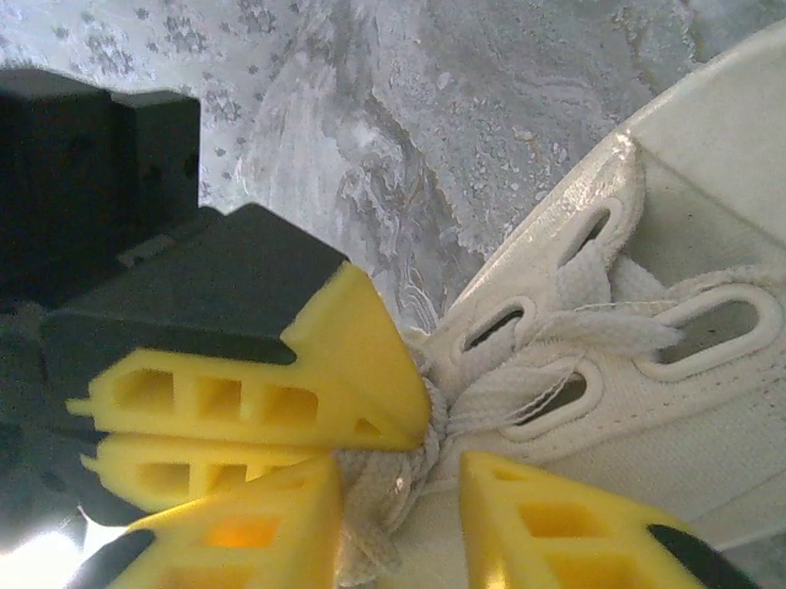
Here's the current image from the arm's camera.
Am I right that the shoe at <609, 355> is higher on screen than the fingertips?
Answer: yes
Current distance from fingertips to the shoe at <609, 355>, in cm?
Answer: approx. 4.7 centimeters
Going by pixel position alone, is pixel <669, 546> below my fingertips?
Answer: yes
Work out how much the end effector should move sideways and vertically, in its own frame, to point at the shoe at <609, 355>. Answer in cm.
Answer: 4.0 centimeters right / 2.3 centimeters up
